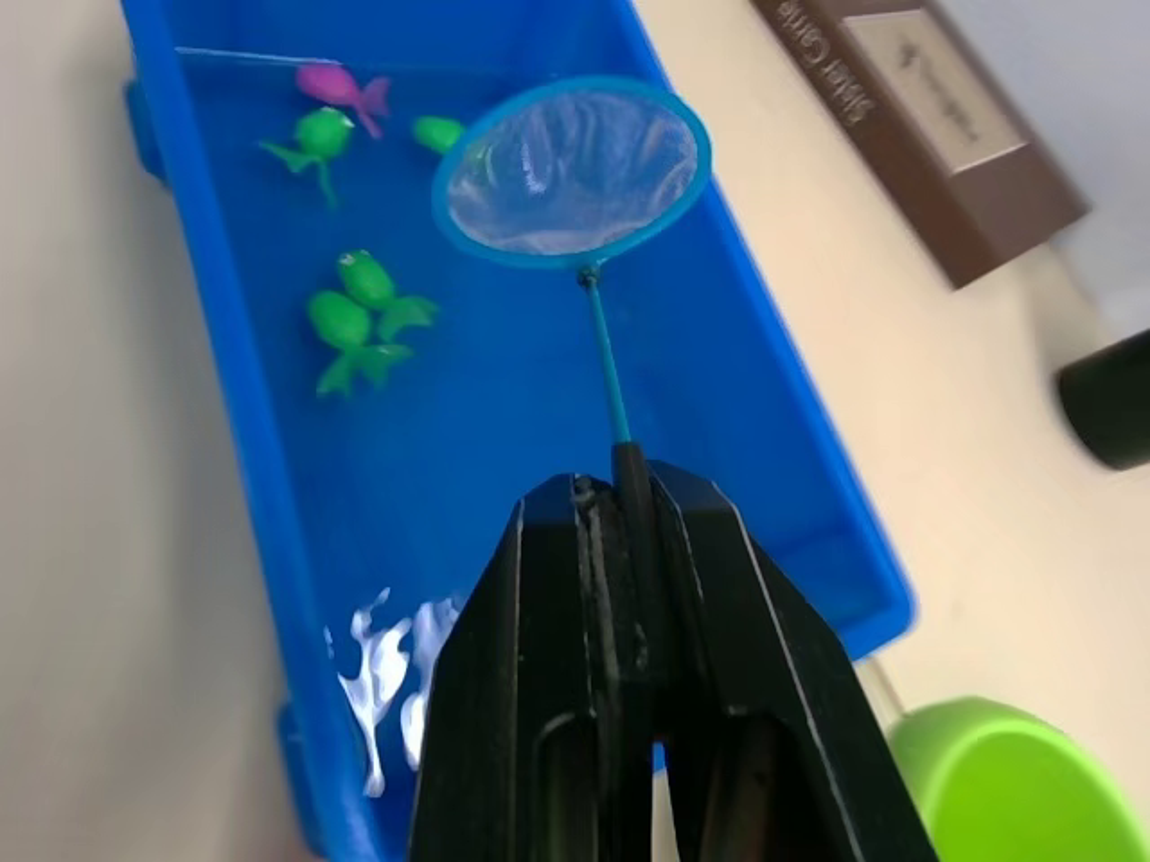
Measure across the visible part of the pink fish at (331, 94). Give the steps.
Actual size ≈ 3.4 cm
Edge pixels: (297, 85), (389, 110)
Size in pixels = √((389 - 297)² + (110 - 85)²) = 95 px
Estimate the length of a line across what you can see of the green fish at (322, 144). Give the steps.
Actual size ≈ 2.7 cm
Edge pixels: (299, 172), (346, 116)
Size in pixels = √((346 - 299)² + (172 - 116)²) = 73 px
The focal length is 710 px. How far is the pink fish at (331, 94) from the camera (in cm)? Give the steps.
Depth = focal length · actual size / size in pixels = 710 · 3.4 / 95 = 25.4 cm
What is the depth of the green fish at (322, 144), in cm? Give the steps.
Depth = focal length · actual size / size in pixels = 710 · 2.7 / 73 = 26.3 cm
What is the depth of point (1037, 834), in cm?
21.7
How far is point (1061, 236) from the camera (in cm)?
52.7
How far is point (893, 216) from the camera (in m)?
0.456
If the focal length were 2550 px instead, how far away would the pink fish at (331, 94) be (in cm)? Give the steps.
Depth = focal length · actual size / size in pixels = 2550 · 3.4 / 95 = 91.3 cm
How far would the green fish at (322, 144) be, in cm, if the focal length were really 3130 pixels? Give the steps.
Depth = focal length · actual size / size in pixels = 3130 · 2.7 / 73 = 115.8 cm
